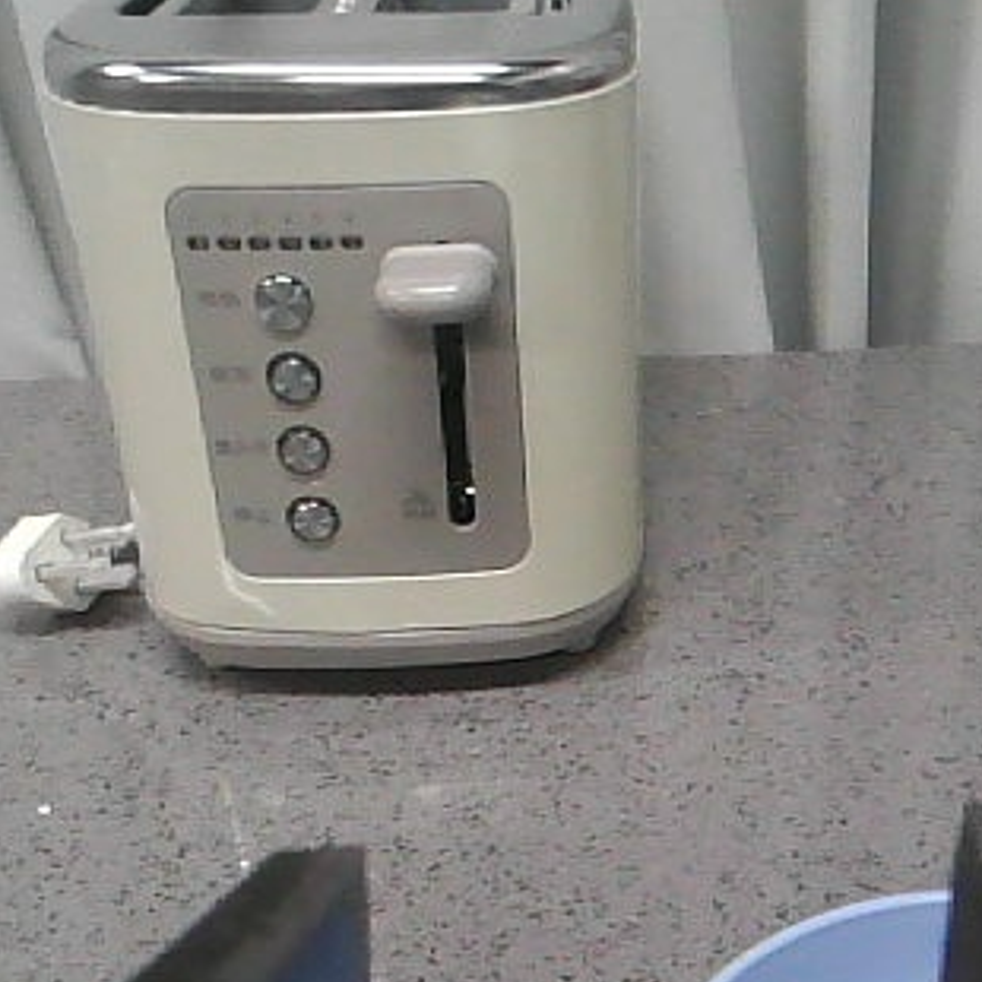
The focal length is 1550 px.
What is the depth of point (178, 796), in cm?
42.1
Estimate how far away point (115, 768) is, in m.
0.432
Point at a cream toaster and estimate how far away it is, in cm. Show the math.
Position in the image: (340, 134)
Opposite edges: (85, 300), (636, 286)
Size in the image = sqrt((636 - 85)^2 + (300 - 286)^2) = 551 px
Actual size ≈ 14.2 cm
Distance from the camera = focal length * actual size / size in the image = 1550 * 14.2 / 551 = 39.9 cm
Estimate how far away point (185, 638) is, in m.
0.450
